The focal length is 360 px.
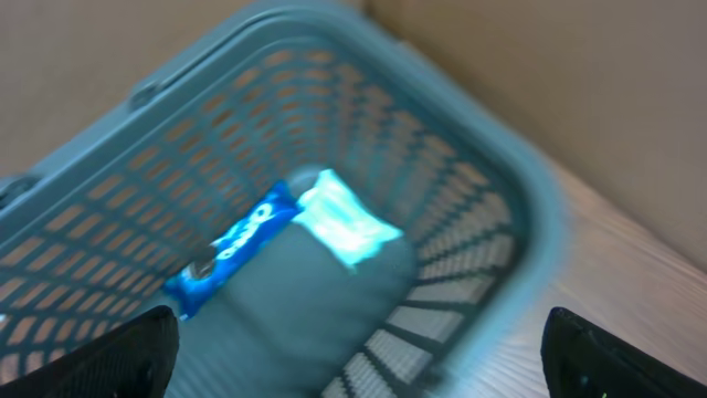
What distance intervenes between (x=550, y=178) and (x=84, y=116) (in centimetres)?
45.4

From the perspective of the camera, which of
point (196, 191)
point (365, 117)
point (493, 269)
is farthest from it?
point (196, 191)

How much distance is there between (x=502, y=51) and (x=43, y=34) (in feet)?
1.757

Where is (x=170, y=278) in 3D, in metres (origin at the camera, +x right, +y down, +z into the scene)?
(-0.229, 0.096, 0.442)

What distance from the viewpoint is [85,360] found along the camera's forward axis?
0.216 feet

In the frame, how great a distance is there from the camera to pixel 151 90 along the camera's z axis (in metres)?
0.281

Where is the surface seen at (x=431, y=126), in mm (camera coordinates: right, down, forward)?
(61, -59, 290)

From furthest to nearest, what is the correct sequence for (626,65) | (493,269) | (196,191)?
1. (626,65)
2. (196,191)
3. (493,269)

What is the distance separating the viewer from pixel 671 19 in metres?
0.353

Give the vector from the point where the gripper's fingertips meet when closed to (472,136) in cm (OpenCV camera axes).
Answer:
(8.7, -8.1, 17.0)

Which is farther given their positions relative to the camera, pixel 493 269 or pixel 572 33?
pixel 572 33

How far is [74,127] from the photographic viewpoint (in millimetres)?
382

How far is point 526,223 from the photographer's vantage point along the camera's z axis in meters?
0.241

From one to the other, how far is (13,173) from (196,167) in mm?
188

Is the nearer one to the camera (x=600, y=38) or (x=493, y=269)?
(x=493, y=269)

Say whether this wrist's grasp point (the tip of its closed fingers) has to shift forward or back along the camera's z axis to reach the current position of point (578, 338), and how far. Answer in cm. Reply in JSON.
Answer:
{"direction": "back", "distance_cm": 1.9}

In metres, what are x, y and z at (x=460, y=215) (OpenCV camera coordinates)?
(0.100, 0.014, 0.343)

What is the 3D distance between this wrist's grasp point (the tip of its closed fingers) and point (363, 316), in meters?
0.379

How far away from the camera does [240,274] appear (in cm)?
46.6

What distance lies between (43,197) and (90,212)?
0.040 metres

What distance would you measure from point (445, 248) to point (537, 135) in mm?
310

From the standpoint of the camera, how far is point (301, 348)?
0.442 meters

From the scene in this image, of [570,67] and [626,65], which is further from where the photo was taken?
[570,67]

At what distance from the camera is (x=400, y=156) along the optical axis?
358 millimetres

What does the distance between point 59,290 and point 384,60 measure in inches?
13.85

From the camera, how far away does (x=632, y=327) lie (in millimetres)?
492

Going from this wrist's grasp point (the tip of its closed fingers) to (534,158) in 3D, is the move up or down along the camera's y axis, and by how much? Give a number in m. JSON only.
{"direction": "up", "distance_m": 0.063}
